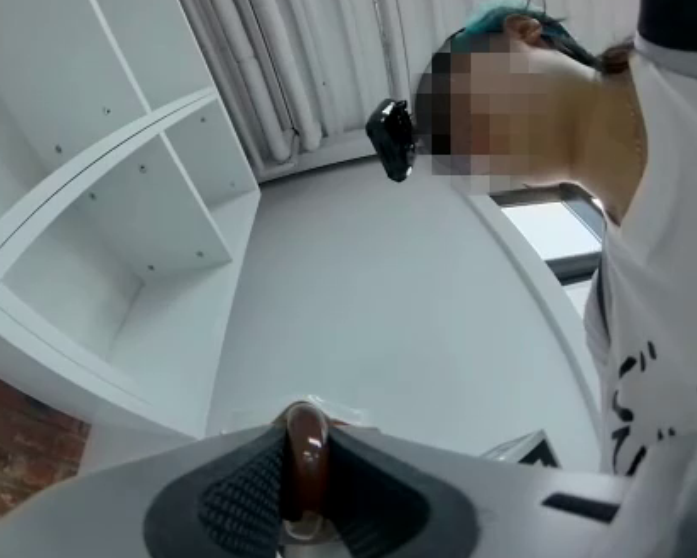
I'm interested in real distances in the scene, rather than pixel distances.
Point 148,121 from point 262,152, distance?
About 1061 mm.
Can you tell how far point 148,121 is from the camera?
Roughly 255 mm from the viewpoint.
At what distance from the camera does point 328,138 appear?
It's roughly 1511 mm from the lens.
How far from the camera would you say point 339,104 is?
The depth is 1438 mm.
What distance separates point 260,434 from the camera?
Estimated at 86 mm.
